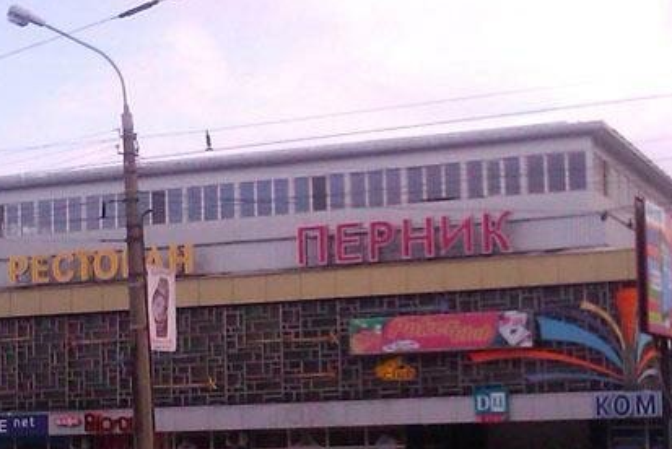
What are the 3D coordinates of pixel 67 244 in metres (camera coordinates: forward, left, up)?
(68.41, 11.68, -0.88)

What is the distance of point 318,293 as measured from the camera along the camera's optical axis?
50673 mm

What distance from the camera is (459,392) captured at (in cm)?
4893

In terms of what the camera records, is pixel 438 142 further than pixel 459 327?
Yes

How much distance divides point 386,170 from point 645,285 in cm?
2846

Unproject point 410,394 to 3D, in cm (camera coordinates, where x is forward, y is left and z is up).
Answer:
(4948, -234, -532)

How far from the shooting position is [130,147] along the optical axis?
3356cm

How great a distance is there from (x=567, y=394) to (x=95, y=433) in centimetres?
1582

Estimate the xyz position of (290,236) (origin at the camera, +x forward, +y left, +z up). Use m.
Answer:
(57.66, 1.66, -0.45)

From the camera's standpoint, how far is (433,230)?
2049 inches

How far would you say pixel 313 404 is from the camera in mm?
50284

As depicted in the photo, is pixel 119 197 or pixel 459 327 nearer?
pixel 459 327

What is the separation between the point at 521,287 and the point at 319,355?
6.87m

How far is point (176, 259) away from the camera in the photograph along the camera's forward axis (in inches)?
2115

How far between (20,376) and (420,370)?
46.6 ft

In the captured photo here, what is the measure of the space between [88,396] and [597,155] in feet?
72.2

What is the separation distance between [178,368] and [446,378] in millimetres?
9121

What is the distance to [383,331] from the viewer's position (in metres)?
49.8

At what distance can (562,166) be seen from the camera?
61.0 meters

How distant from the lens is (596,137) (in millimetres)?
60790
